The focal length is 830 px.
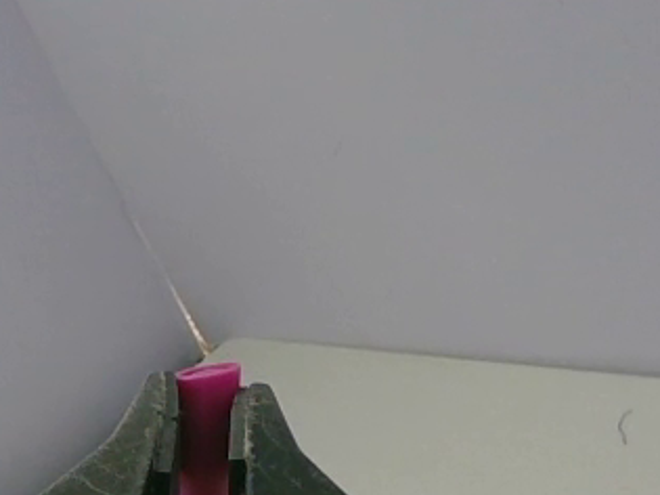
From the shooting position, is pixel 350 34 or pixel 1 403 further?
pixel 1 403

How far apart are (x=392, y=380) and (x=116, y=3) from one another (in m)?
0.421

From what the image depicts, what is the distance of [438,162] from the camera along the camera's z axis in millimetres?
640

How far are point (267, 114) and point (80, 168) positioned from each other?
0.876 ft

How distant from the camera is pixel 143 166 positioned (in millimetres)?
858

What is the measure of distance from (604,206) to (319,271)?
11.53 inches

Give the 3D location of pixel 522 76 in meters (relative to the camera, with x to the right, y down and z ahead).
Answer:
(0.125, -0.111, 0.563)

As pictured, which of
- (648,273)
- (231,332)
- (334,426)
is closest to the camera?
(648,273)

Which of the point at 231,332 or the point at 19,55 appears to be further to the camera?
the point at 231,332

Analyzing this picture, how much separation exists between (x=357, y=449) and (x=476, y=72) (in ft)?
1.010

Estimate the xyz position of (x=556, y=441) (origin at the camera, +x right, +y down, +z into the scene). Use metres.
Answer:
(0.162, 0.140, 0.603)

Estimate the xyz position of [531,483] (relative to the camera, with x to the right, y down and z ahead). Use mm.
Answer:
(138, 163, 573)

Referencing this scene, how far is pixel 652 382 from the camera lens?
62.2cm

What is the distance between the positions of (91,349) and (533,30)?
0.569 metres

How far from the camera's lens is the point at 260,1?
0.648m

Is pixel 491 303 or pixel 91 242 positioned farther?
pixel 91 242

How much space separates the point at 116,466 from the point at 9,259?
77.0 cm

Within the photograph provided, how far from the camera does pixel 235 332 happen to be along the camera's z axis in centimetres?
93.6

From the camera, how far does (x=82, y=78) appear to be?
2.715 feet

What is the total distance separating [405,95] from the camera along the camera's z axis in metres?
0.624

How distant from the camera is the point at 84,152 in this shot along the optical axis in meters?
0.876

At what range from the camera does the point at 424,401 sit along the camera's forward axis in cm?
70.1

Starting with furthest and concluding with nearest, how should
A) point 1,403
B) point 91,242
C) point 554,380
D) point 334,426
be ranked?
1. point 91,242
2. point 1,403
3. point 334,426
4. point 554,380
